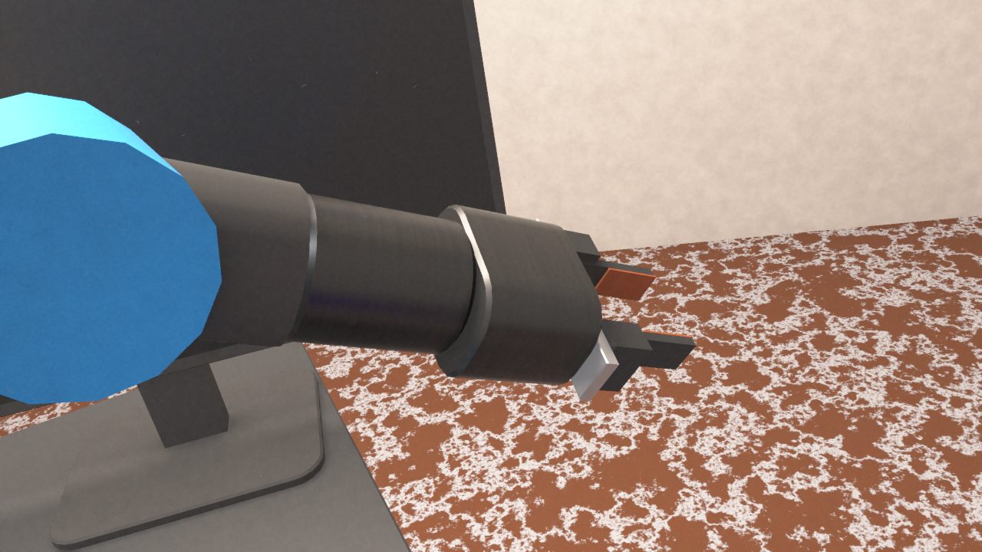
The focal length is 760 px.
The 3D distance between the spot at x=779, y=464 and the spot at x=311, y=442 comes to 1.34 metres.
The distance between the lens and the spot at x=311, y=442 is 0.65 metres.
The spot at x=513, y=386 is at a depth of 2.10 metres.
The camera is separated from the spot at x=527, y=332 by 0.28 metres.
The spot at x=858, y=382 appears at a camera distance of 1.90 metres.
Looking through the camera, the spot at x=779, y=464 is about 1.69 metres away.
